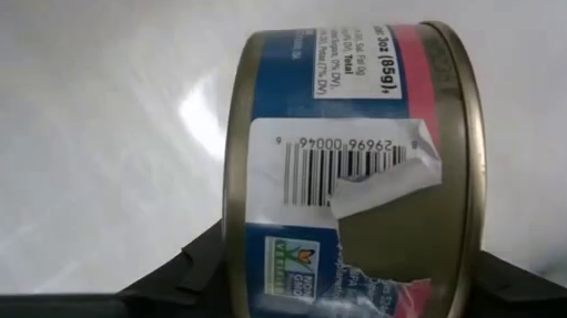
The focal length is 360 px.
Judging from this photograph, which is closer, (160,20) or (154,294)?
(154,294)

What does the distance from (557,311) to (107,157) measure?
0.245 m

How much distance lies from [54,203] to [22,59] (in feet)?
0.314

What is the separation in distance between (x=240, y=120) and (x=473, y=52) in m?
0.202

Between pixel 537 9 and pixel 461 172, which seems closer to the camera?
pixel 461 172

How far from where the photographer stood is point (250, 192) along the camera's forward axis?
70 millimetres

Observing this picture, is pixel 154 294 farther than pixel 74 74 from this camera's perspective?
No

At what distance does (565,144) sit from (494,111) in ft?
0.183

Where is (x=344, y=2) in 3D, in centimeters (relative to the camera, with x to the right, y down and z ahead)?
(3.6, -9.2, 21.2)

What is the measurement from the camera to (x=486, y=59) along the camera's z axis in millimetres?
221

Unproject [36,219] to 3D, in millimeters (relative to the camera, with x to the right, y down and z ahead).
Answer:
(-173, 43, 249)

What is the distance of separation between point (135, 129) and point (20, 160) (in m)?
0.082

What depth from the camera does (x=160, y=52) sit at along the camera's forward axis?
21.9 centimetres

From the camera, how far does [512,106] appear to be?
0.229 metres

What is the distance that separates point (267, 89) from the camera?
0.074m

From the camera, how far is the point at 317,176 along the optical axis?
68 millimetres

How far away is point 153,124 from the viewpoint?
0.231 m

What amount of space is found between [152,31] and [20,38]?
0.081 meters

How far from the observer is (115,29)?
21.6 centimetres

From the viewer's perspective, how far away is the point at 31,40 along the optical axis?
0.712ft

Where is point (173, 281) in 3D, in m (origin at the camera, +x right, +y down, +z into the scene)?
(-0.019, 0.021, 0.062)
